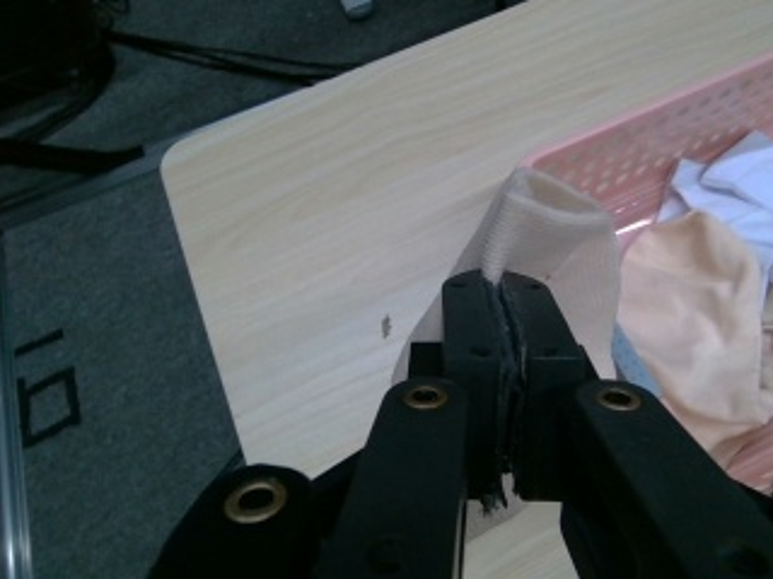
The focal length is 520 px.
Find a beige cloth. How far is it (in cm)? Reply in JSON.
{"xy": [689, 271], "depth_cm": 32.1}
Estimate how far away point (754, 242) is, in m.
0.308
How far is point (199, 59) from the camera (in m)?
1.318
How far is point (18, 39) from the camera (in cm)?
115.2
